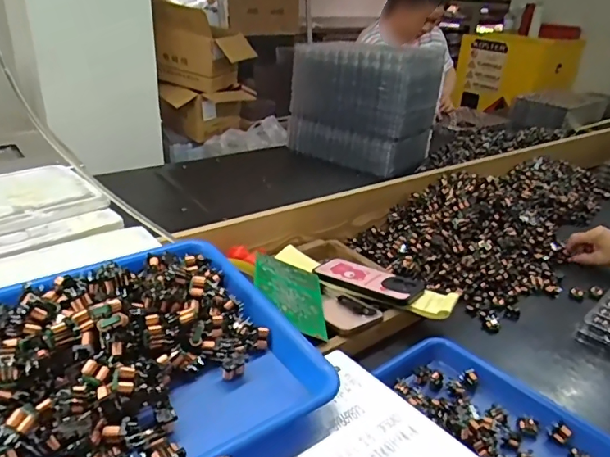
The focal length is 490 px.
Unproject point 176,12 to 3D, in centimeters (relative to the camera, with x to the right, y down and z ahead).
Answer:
(-48.5, -81.7, 186.9)

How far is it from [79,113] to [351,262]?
1.423 metres

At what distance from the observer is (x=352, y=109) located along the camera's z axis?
131.0 centimetres

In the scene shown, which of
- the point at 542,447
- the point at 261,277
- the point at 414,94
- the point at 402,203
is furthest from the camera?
the point at 414,94

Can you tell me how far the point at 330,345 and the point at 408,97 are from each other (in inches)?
31.77

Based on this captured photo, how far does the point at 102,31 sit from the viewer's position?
175.3 centimetres

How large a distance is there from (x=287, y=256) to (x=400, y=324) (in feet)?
0.773

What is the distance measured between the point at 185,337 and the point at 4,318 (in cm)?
14.2

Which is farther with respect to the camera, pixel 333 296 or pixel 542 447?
pixel 333 296

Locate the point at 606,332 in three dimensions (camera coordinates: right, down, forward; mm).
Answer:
(442, 152, 725)

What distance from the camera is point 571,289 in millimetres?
845

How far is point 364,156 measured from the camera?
1328 millimetres

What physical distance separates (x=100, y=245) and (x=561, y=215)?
99.4cm

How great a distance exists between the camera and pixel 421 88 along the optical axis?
1.292 metres

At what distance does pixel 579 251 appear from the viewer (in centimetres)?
94.7

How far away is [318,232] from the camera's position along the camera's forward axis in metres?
0.911

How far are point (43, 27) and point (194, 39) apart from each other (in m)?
0.525

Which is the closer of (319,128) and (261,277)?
(261,277)

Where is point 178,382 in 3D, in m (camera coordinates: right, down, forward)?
(-0.106, 0.130, 0.415)

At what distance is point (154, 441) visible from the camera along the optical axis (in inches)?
13.80

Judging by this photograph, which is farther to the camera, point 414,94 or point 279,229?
point 414,94

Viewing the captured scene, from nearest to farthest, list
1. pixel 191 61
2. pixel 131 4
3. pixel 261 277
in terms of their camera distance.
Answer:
pixel 261 277 → pixel 131 4 → pixel 191 61

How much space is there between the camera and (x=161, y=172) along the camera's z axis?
130.6cm
